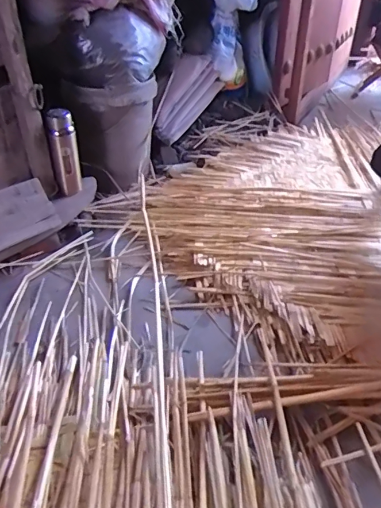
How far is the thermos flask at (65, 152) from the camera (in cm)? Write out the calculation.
Endpoints: (56, 108), (73, 195)
Real size ≈ 25.8 cm
Size in pixels = √((73 − 56)² + (195 − 108)²) = 89 px
Focal length ≈ 450 px
Depth = focal length × real size ÷ size in pixels = 450 × 25.8 ÷ 89 = 130.4 cm
